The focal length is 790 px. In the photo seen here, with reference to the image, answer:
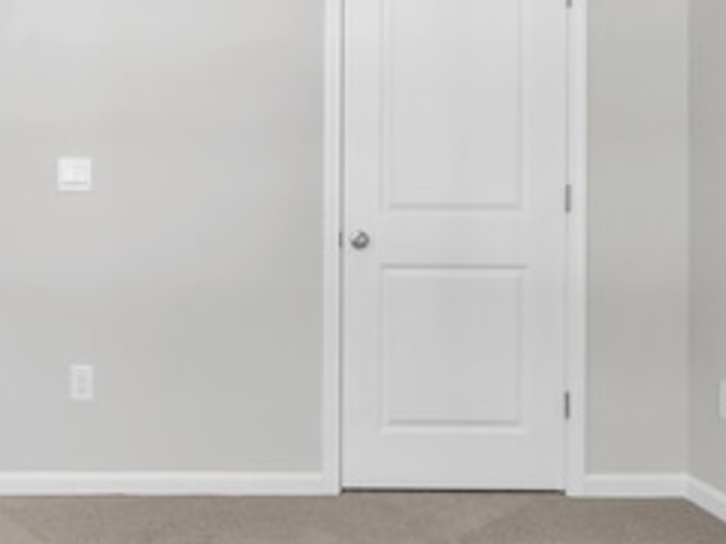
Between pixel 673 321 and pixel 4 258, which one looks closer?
pixel 4 258

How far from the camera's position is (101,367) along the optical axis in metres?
2.71

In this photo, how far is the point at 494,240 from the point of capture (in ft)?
9.66

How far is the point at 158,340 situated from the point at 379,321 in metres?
0.78

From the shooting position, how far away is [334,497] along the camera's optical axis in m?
2.88

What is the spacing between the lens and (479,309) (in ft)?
9.73

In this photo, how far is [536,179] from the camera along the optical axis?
2.95 meters

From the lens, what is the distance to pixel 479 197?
9.58 feet

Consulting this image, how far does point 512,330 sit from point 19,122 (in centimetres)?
189

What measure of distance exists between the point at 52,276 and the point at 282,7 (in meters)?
1.25

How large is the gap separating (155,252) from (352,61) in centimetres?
97

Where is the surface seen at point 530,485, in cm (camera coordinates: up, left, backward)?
(-73, -54, -304)

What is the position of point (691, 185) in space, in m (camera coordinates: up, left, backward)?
(0.32, -1.09, -3.03)

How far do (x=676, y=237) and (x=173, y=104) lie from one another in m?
1.81

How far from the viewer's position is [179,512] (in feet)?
8.63

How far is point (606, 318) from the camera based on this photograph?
304 cm

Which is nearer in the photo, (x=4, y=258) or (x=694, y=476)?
(x=4, y=258)

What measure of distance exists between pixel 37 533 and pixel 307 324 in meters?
1.12

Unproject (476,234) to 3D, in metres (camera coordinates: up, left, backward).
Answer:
(0.15, -0.36, -2.93)

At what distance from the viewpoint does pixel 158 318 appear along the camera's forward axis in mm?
2737
